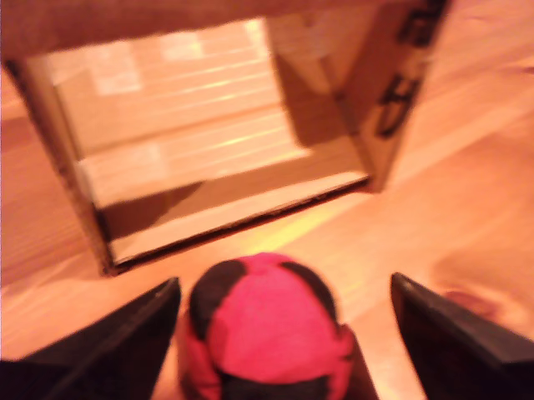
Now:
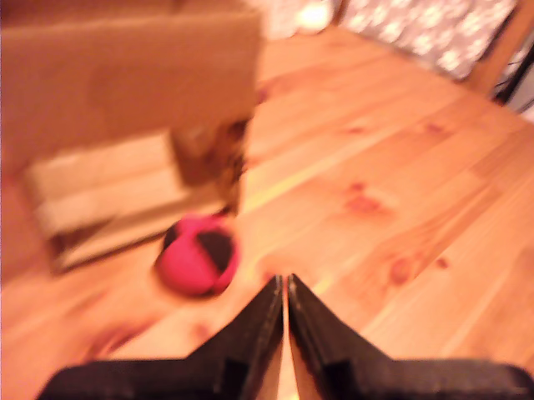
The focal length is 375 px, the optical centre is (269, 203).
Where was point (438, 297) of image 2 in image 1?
out of view
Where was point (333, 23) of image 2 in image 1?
out of view
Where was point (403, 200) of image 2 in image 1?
out of view
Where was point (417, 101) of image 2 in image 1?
out of view
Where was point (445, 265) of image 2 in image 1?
out of view
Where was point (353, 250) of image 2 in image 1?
out of view
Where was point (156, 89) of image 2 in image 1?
out of view
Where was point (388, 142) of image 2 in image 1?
out of view
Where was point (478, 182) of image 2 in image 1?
out of view
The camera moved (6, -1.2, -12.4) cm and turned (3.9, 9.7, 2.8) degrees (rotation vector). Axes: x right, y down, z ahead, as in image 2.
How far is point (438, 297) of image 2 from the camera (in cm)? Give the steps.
Same point in image 1: out of view, so can't triangulate
Depth by eye ≈ 30.4 cm
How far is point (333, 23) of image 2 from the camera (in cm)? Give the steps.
Same point in image 1: out of view, so can't triangulate
Depth by eye ≈ 72.4 cm
